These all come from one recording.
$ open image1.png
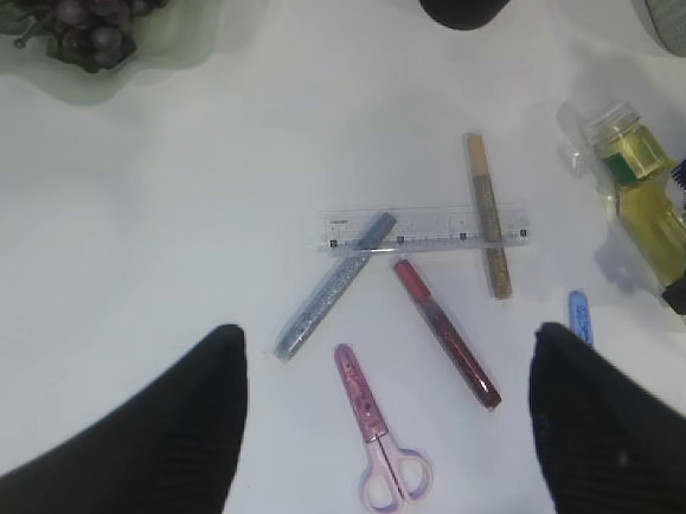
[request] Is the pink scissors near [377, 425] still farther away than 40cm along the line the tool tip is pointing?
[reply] no
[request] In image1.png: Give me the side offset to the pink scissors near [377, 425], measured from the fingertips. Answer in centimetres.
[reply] 0.5 to the left
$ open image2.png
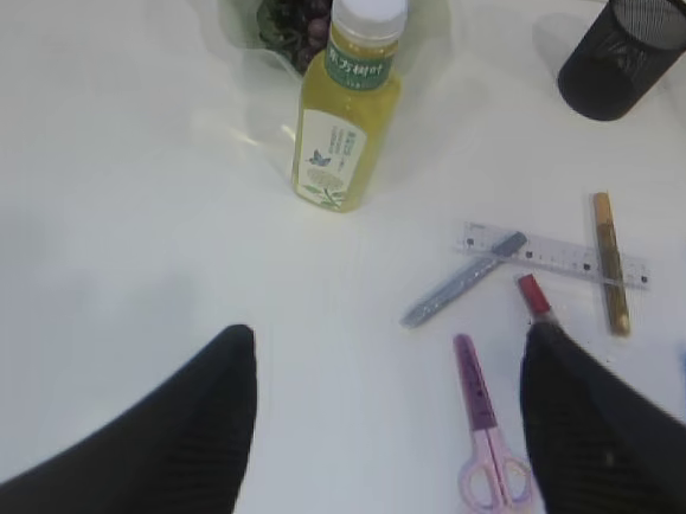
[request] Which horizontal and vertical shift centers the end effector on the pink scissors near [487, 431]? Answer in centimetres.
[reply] 7.2 to the right; 22.2 down
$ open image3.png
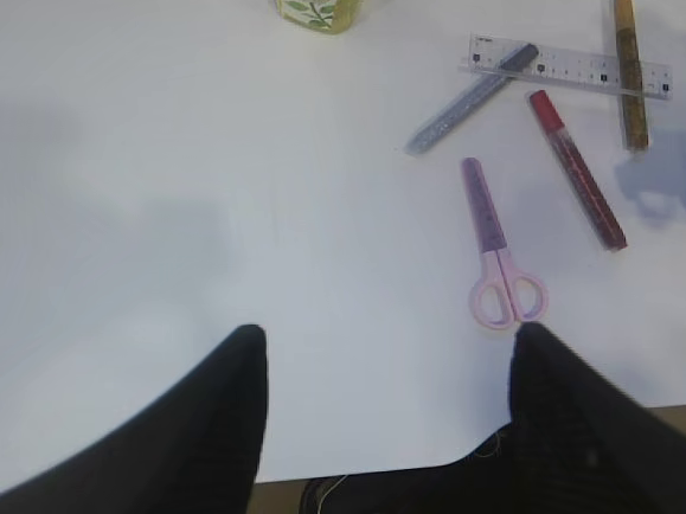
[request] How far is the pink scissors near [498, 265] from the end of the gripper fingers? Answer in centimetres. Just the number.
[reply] 29.6
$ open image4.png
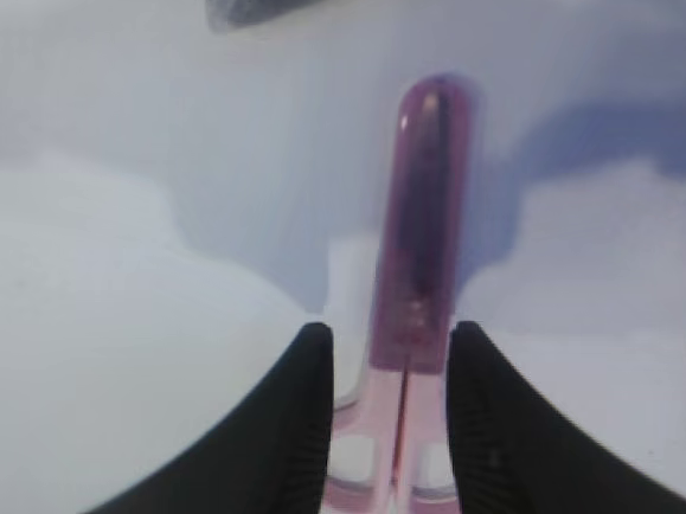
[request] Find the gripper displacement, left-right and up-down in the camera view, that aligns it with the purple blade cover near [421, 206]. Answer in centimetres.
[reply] 0.7 to the right; 2.9 up
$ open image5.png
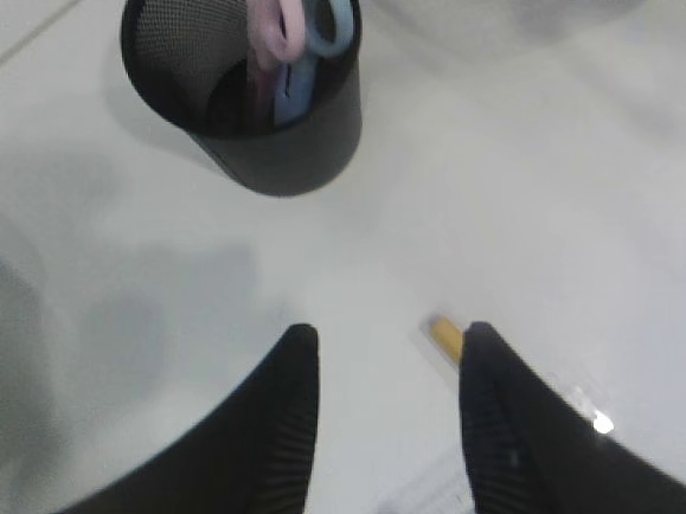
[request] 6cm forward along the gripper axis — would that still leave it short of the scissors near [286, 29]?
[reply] yes
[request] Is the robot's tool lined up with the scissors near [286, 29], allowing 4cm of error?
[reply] no
